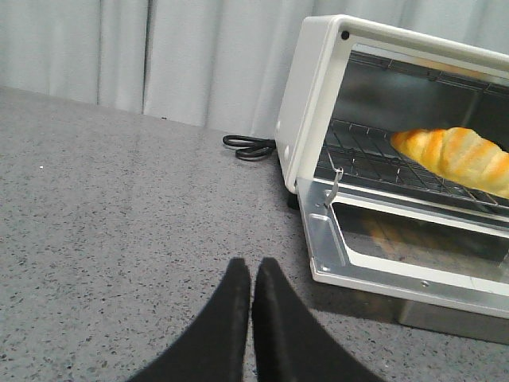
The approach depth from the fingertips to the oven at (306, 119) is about twenty-nine centimetres.
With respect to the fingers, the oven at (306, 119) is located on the right.
